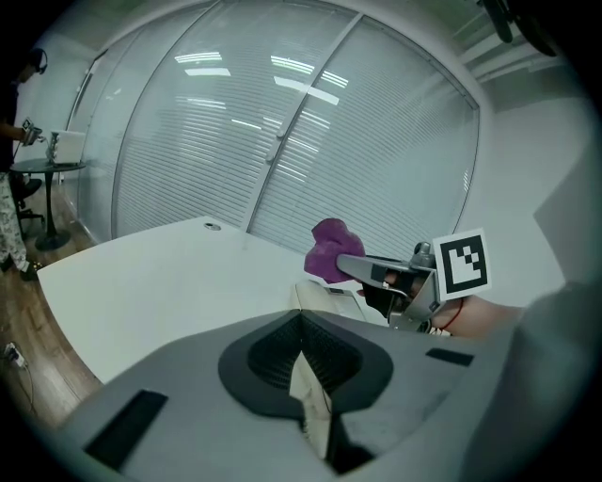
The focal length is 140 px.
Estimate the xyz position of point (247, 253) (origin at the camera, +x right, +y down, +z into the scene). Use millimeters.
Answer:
(-177, 48, 443)

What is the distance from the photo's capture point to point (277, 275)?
1.316 feet

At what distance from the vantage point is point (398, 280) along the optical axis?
0.150 metres

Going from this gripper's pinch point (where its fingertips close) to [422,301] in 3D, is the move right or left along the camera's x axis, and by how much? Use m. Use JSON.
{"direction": "right", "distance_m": 0.124}

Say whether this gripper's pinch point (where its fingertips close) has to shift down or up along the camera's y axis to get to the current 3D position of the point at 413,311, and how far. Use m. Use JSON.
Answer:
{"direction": "down", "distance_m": 0.031}

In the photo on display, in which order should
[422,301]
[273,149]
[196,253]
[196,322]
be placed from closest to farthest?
[422,301] → [196,322] → [196,253] → [273,149]

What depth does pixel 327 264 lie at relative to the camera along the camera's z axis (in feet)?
0.720

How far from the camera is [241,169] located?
54.7 centimetres

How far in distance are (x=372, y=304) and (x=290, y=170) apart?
1.845 feet

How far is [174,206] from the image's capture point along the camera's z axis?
22.58 inches

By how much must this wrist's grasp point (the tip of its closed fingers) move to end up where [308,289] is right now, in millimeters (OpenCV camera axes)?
(2, 33, 125)

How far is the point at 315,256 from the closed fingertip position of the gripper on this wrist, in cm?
12.0

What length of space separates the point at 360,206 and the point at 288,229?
34.5 centimetres

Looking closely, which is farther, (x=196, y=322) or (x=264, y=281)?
(x=264, y=281)

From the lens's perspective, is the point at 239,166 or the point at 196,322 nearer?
the point at 196,322

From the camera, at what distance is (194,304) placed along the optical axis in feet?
0.635

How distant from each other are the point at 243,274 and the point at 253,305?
0.332 ft

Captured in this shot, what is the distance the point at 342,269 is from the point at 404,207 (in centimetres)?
63.6

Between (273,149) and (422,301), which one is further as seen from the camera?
(273,149)

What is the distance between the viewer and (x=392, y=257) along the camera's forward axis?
0.674m

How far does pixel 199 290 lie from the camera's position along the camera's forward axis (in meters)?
0.227

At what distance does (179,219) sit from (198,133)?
43.6 cm

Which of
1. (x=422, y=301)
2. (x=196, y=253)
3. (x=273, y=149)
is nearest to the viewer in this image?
(x=422, y=301)

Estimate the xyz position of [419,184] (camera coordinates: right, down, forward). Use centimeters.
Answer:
(58.7, -27.3, 57.4)

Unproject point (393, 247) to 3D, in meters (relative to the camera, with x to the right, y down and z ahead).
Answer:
(0.470, 0.042, 0.660)

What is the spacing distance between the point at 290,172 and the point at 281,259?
1.188 feet

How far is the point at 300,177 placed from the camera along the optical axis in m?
0.578
